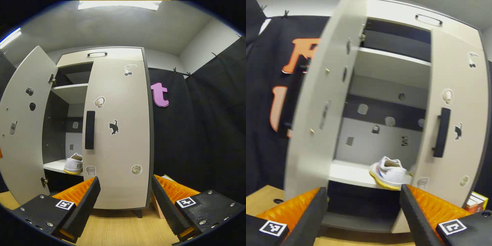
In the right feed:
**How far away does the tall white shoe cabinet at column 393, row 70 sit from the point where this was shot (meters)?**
0.581 meters

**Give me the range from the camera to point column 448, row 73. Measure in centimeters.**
40.8 centimeters

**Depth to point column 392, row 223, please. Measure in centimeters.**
46.0 centimeters

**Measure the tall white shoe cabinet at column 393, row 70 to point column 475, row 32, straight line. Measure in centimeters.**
42.9 centimeters

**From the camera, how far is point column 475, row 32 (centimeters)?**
44.2 centimeters

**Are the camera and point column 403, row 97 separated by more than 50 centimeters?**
Yep

